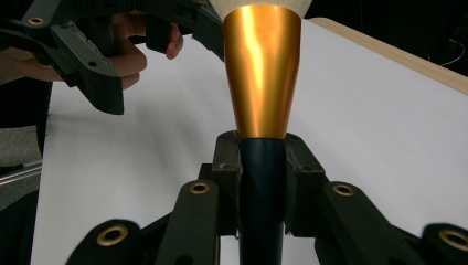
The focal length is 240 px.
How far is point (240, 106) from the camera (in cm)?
8.2
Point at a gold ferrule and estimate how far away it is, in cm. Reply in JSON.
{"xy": [262, 25], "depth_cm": 7.7}
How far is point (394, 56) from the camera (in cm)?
43.5
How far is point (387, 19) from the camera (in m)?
1.155
